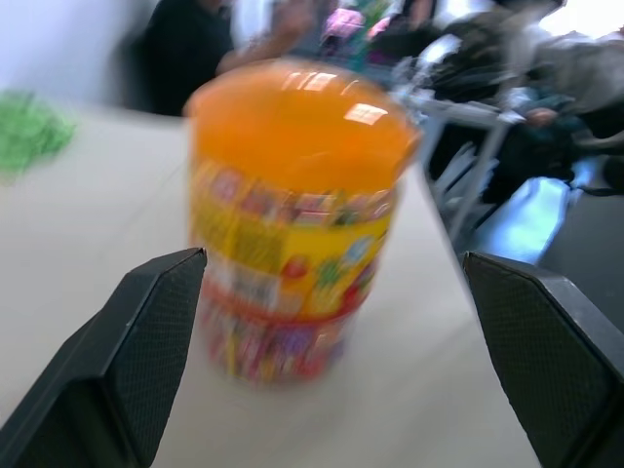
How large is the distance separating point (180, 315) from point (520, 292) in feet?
0.23

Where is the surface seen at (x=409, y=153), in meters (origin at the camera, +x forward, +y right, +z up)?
(0.203, 0.052, 0.043)

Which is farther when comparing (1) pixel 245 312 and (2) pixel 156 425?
(1) pixel 245 312

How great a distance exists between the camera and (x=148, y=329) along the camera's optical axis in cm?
6.6

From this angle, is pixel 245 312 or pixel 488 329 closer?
pixel 488 329

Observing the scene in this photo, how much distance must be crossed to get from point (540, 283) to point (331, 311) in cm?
18.8

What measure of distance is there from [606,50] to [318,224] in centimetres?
33.3

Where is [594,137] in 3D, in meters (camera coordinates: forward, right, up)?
(0.377, 0.282, 0.097)

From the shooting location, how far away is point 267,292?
9.42 inches

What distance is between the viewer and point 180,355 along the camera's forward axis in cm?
8.1

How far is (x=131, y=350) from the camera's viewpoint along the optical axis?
0.06 meters

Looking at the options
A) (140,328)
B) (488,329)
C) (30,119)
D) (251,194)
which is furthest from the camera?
(30,119)

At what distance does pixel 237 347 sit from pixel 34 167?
17.51 inches

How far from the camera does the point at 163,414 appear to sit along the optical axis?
0.07m

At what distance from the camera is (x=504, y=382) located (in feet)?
0.27

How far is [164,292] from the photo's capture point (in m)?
0.07

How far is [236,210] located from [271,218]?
22 mm

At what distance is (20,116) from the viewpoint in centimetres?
56.0

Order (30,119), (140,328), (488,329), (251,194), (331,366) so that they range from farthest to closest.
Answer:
(30,119), (331,366), (251,194), (488,329), (140,328)

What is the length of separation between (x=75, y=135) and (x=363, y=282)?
2.059 ft

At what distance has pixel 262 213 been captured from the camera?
0.21m

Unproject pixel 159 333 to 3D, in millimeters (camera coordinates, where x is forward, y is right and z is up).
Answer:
(70, -28, -18)

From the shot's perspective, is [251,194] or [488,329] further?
[251,194]
